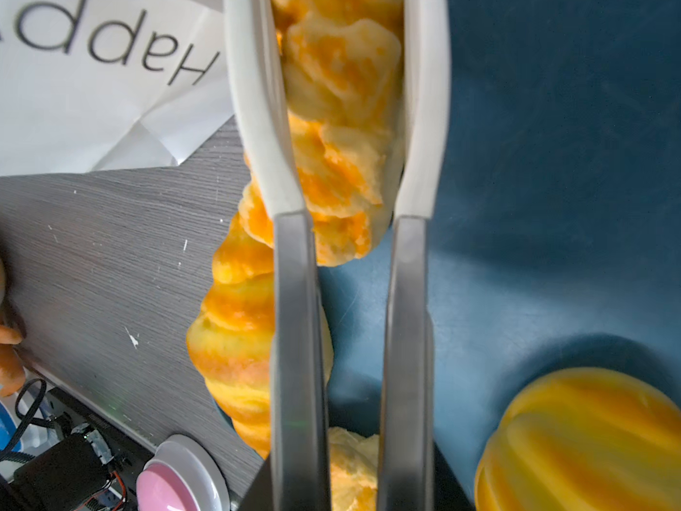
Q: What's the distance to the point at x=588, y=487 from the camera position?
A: Its depth is about 9.6 centimeters.
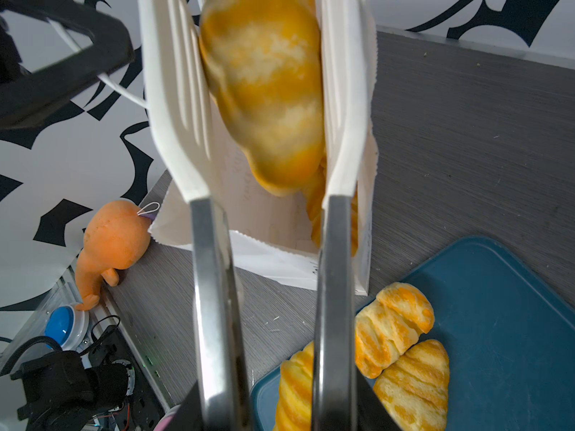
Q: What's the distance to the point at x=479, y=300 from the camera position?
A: Its depth is about 28.6 centimeters.
